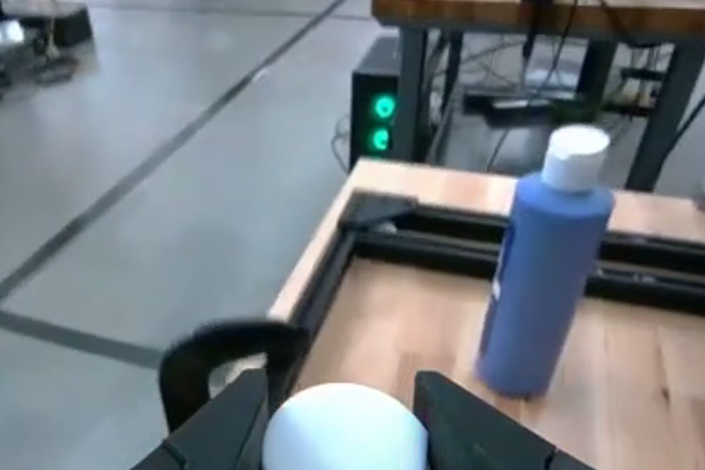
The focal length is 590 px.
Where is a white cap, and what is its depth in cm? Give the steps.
Location: (580, 142)
Edges: (566, 192), (583, 125)
Span in pixels = √((583 − 566)² + (192 − 125)²) = 69 px
Real span ≈ 3.6 cm
Depth = focal length × real span / span in pixels = 590 × 3.6 / 69 = 30.8 cm
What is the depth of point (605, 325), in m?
0.428
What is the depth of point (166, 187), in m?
2.461
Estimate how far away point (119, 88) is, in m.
3.406
